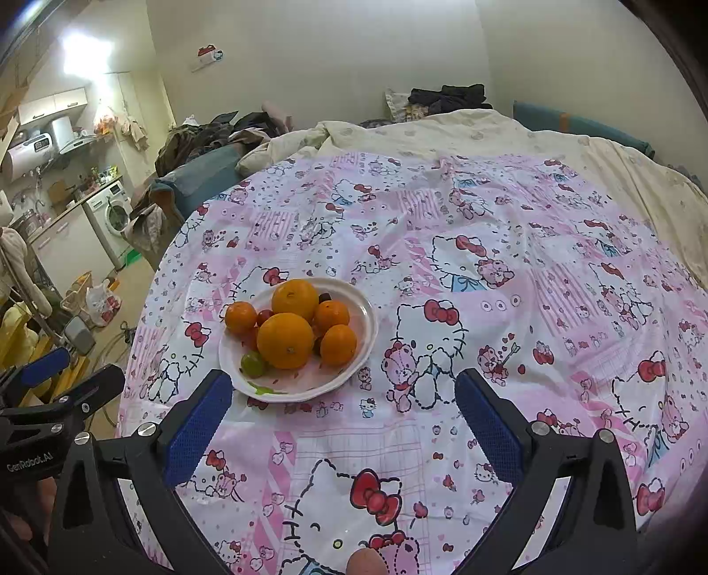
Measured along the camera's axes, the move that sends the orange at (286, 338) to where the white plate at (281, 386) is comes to 1 centimetre to the left, 6 centimetres down and 1 centimetre forward.
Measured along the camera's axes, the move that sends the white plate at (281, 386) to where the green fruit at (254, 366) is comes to 3 centimetres to the left, 2 centimetres up and 1 centimetre forward.
